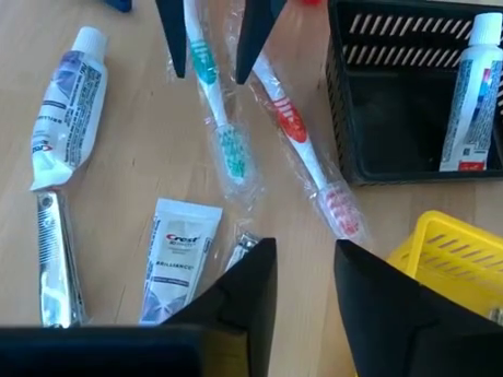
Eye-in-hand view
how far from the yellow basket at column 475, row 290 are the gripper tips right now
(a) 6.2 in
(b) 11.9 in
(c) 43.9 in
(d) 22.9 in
a
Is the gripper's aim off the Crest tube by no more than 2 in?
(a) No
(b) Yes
a
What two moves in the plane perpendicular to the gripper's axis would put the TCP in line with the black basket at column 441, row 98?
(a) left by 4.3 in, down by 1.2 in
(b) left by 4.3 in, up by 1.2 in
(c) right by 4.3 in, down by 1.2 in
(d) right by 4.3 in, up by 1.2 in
d
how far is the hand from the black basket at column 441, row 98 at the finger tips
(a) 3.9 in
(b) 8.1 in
b
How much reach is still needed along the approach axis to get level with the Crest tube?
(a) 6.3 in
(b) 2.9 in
b
